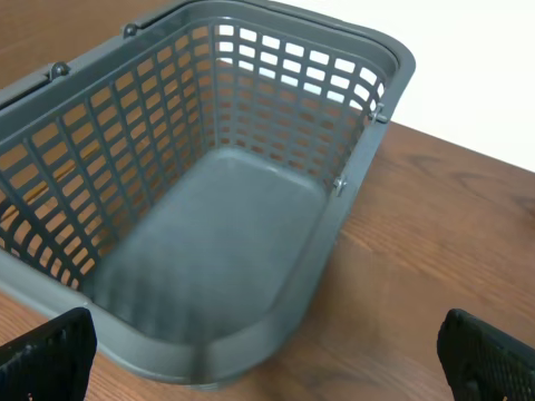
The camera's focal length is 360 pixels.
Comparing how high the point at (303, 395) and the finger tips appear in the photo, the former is lower.
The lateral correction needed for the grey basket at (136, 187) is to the left.
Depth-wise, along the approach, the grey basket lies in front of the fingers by 385 mm.
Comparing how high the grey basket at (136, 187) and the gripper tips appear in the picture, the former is higher.
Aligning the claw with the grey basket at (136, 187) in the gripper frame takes 177 mm to the left and 131 mm down.
